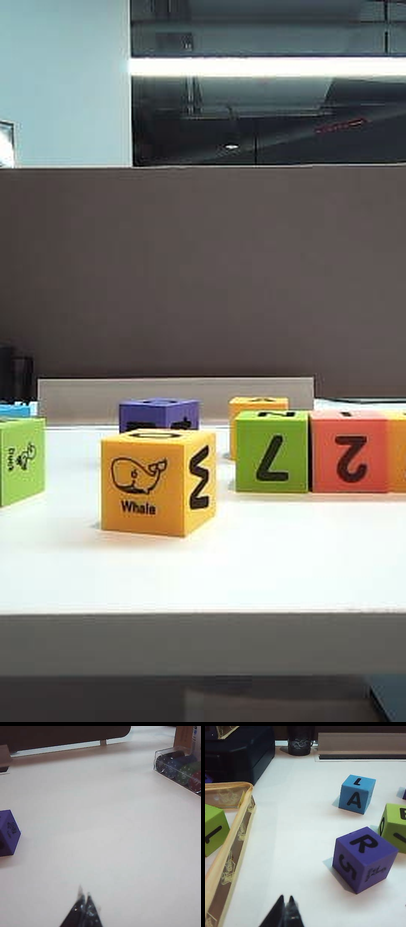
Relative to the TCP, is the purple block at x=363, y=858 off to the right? Yes
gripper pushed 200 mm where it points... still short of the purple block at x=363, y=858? No
